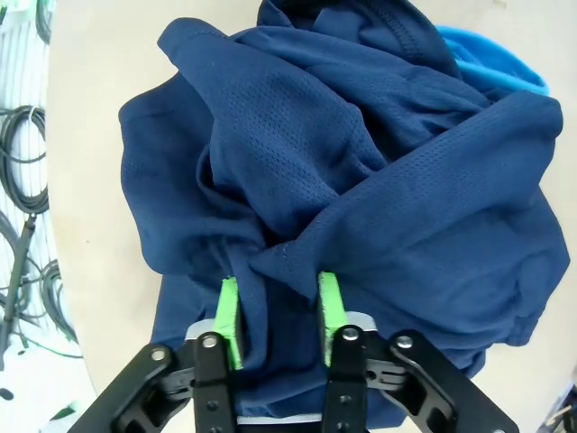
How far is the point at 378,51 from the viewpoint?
0.422ft

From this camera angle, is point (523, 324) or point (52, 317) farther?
point (52, 317)

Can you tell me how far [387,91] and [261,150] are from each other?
0.193 ft

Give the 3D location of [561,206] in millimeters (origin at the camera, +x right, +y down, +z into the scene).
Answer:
(235, -16, 213)

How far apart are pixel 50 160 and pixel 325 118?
286 mm

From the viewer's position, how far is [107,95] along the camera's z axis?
0.237 meters

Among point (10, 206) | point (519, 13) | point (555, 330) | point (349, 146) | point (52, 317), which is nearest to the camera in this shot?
point (349, 146)

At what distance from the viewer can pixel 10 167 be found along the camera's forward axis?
0.420 m

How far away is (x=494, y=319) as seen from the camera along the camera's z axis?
0.175m

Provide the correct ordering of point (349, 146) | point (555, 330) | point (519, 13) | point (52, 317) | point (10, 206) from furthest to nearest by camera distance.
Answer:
point (52, 317) → point (10, 206) → point (555, 330) → point (519, 13) → point (349, 146)

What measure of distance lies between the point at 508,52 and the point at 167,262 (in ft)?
0.818

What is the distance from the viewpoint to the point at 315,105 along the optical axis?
118 mm

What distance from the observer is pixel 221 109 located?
113 mm

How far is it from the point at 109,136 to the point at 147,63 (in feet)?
0.230

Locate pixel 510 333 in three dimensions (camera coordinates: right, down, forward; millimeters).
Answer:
(184, 90, 218)

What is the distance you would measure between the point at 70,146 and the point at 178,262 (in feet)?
0.679

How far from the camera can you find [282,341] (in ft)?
0.452

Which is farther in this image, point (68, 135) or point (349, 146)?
point (68, 135)

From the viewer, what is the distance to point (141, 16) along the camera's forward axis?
0.704ft

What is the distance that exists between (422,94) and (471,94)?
0.027 m

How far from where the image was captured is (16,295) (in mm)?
478

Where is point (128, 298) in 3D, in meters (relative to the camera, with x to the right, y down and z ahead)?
(-0.155, 0.071, 0.287)

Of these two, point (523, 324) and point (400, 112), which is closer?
point (400, 112)
